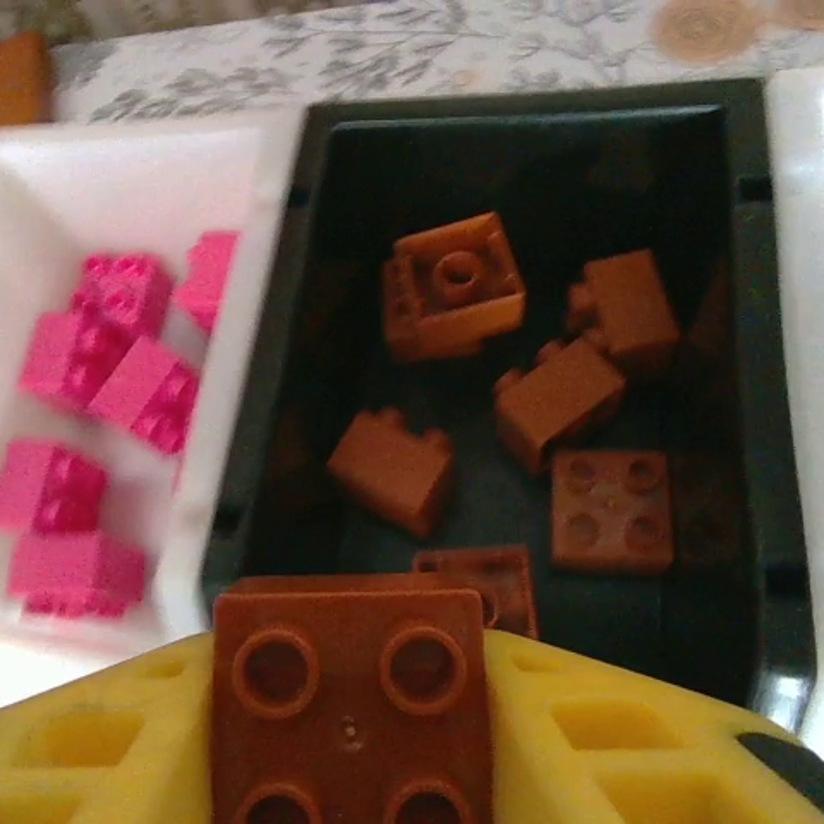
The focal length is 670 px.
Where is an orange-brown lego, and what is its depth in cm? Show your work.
Location: (352, 706)
Edge pixels: (212, 699), (490, 699)
Apparent span = 490 - 212 = 278 px
Actual span ≈ 3.2 cm
Depth = focal length × actual span / apparent span = 670 × 3.2 / 278 = 7.7 cm
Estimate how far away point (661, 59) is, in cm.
26.9
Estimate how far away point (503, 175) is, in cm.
19.3
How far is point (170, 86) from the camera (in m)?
0.334
